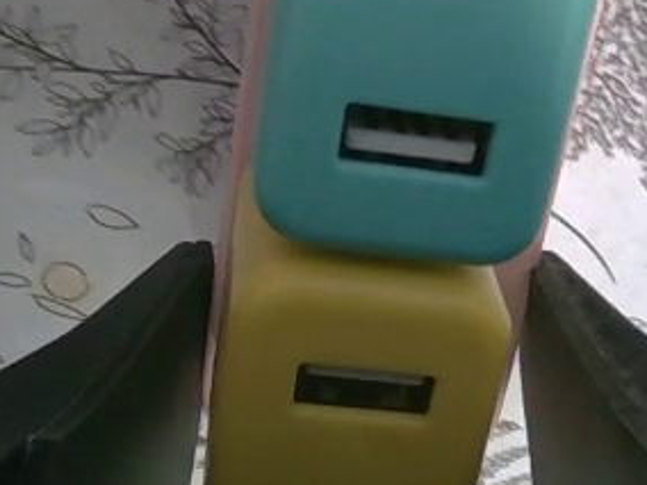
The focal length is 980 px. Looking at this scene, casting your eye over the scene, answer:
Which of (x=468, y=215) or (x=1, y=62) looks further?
(x=1, y=62)

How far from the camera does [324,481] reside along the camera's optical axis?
0.094 meters

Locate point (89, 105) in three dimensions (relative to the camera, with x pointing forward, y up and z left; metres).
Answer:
(0.154, 0.022, 0.036)

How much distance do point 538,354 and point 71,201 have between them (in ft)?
0.264

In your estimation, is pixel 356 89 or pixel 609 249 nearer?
pixel 356 89

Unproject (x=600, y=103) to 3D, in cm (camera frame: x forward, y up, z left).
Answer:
(15.4, 2.2, -4.5)

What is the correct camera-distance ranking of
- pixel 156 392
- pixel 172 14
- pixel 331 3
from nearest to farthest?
1. pixel 331 3
2. pixel 156 392
3. pixel 172 14

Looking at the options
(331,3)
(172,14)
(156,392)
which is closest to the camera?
(331,3)

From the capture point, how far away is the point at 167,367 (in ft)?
0.364

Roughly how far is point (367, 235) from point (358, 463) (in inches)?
0.93

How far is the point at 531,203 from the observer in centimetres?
8.2

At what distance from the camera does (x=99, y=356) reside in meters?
0.101

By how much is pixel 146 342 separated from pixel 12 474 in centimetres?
3.5

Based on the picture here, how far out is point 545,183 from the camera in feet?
0.267

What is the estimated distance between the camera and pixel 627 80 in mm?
152

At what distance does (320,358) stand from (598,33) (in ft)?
0.283

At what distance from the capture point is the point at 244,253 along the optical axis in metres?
0.089

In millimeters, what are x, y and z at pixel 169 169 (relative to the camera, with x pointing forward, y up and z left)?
(159, 12, 24)

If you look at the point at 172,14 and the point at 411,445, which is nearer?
the point at 411,445

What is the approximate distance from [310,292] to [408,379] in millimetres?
13

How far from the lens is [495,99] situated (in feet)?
0.254

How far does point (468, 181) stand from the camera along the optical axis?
0.264ft
